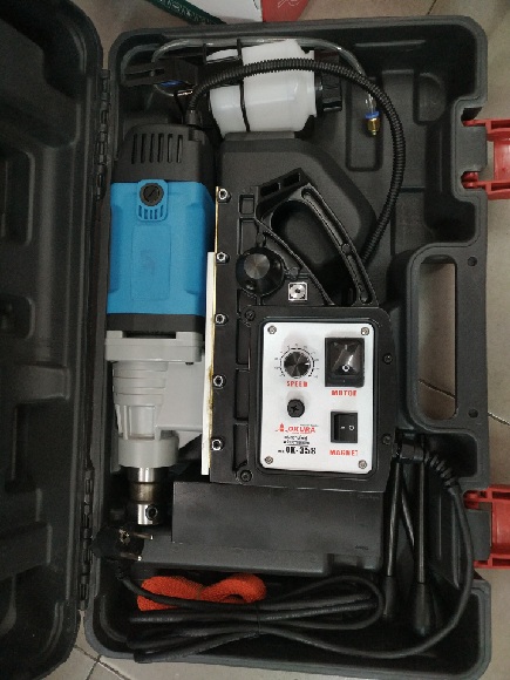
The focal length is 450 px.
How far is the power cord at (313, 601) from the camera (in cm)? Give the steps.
Edges: (107, 636), (461, 492)
Real size ~ 33.6 cm
Size in pixels = sqrt((461 - 107)**2 + (636 - 492)**2) = 382 px
Depth = focal length * real size / size in pixels = 450 * 33.6 / 382 = 39.6 cm
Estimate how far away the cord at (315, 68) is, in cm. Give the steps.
Edges: (197, 84), (384, 233)
Real size ~ 20.3 cm
Size in pixels = sqrt((384 - 197)**2 + (233 - 84)**2) = 239 px
Depth = focal length * real size / size in pixels = 450 * 20.3 / 239 = 38.2 cm
